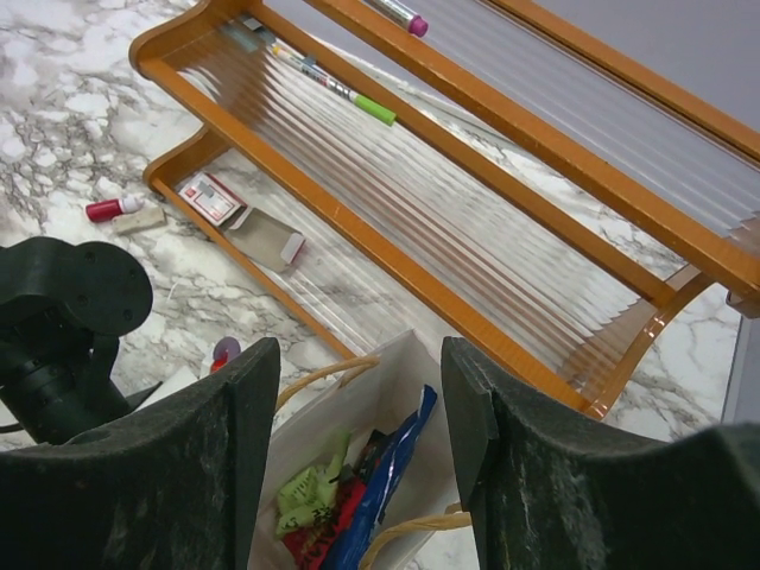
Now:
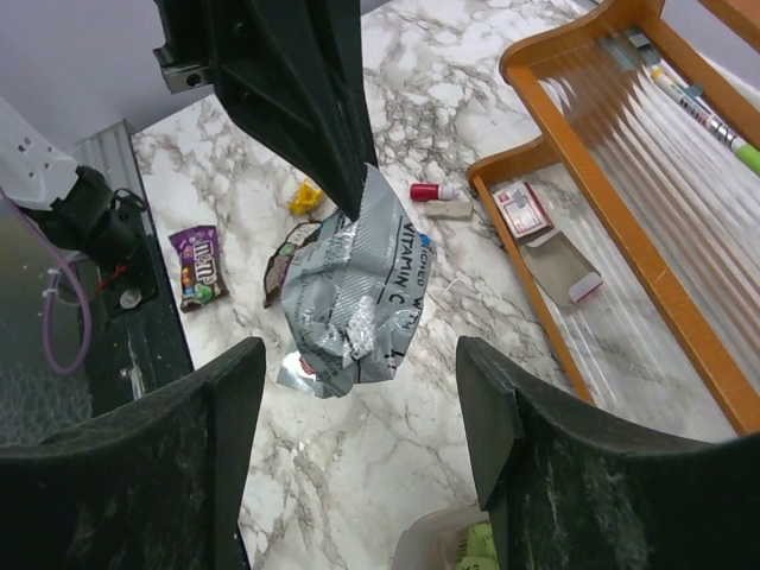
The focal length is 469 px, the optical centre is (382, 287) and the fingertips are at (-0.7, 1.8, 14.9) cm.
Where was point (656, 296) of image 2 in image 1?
[352, 238]
